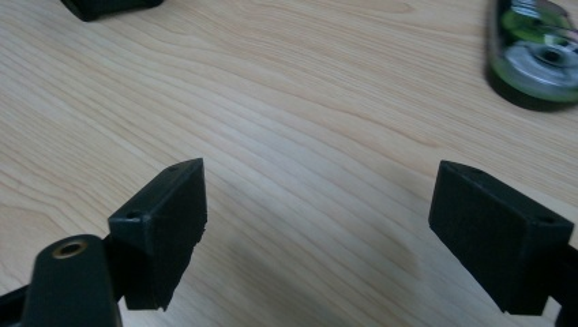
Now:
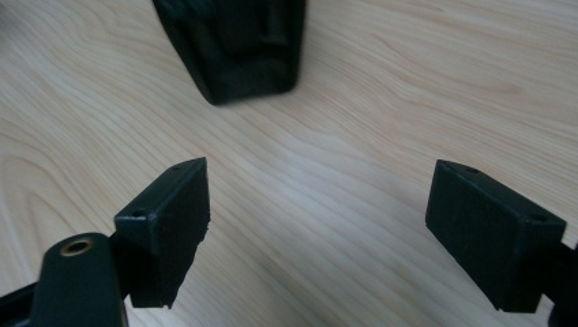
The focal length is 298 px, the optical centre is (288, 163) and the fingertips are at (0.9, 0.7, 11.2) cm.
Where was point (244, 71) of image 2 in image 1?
out of view
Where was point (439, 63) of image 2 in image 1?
out of view
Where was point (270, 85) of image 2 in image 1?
[139, 1]
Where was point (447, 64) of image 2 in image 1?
out of view
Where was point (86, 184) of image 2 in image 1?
out of view
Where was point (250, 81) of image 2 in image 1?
out of view
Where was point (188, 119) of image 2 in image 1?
[58, 33]
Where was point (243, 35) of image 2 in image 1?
out of view
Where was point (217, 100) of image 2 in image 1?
[87, 16]
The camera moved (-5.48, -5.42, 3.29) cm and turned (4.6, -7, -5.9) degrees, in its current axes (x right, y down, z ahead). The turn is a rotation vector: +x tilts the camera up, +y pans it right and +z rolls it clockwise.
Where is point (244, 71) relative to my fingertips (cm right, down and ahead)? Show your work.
In image 1: out of view, so can't triangulate
Depth by eye ≈ 16.5 cm
Right of the camera = (x - centre x) · depth / focal length = (244 - 288) · 16.5 / 298 = -2.4 cm
Down from the camera = (y - centre y) · depth / focal length = (71 - 163) · 16.5 / 298 = -5.1 cm
Offset = (right, down, depth) - fingertips = (-2.4, -5.1, 16.5) - (0.9, 0.7, 11.2) = (-3.3, -5.8, 5.3) cm
If I closed now, would that point be between the fingertips? no
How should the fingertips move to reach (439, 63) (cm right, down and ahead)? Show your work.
In image 1: out of view, so can't triangulate
Depth by eye ≈ 19.1 cm
Right of the camera ≈ 9.8 cm
Down from the camera ≈ -6.5 cm
Offset = (right, down, depth) - fingertips = (9.8, -6.5, 19.1) - (0.9, 0.7, 11.2) = (8.9, -7.2, 7.9) cm
If I closed now, would that point be between the fingertips? no
